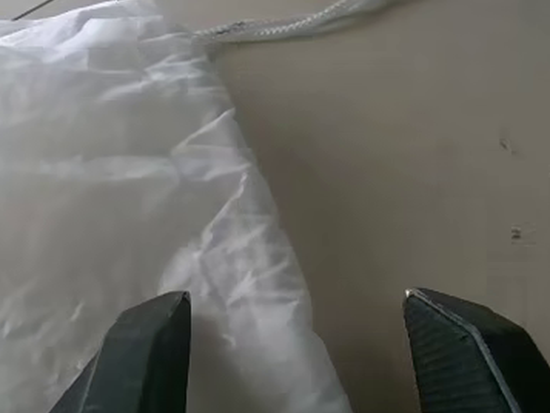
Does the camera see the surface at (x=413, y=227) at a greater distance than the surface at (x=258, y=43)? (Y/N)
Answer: N
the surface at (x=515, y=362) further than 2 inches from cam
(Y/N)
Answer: Y
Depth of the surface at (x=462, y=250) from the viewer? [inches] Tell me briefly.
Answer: Somewhere near 5.0 inches.
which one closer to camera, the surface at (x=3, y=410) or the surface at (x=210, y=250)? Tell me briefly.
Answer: The surface at (x=3, y=410) sits closer.
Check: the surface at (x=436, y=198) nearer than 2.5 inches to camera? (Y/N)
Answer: N
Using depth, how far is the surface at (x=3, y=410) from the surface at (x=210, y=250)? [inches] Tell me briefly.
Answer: approx 1.8 inches
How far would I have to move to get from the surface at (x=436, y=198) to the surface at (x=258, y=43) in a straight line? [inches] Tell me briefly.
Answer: 3.6 inches or so.
